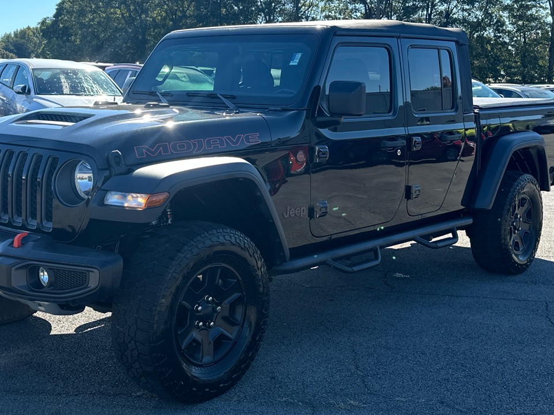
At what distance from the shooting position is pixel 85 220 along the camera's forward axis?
10.8 ft

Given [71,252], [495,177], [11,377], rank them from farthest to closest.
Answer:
[495,177] → [11,377] → [71,252]

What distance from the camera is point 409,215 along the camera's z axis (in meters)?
5.00

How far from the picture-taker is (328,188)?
13.9 feet

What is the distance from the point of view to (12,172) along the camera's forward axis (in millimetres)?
3473

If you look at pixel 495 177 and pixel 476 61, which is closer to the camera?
pixel 495 177

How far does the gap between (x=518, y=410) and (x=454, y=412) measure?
1.12ft

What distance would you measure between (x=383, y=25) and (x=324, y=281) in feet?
7.04

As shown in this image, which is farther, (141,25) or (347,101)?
(141,25)

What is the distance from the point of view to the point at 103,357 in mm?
4058

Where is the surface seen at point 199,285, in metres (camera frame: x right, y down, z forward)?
(-0.40, 0.40, 3.55)

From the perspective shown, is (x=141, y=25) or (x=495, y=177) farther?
(x=141, y=25)

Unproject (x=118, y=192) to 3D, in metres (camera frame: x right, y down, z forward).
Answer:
(-0.74, -0.07, 3.19)

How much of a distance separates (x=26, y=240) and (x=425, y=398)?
2170 mm

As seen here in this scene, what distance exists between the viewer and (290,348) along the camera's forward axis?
4.32 meters

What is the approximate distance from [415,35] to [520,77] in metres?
40.3

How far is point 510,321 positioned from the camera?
4.94 meters

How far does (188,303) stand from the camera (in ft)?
11.4

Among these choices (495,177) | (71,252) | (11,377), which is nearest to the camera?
(71,252)

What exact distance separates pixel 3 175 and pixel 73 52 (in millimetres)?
53614

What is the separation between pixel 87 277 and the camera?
121 inches

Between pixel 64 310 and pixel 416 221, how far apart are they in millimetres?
2734

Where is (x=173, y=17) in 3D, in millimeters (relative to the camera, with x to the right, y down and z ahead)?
(-7031, -12905, 46220)
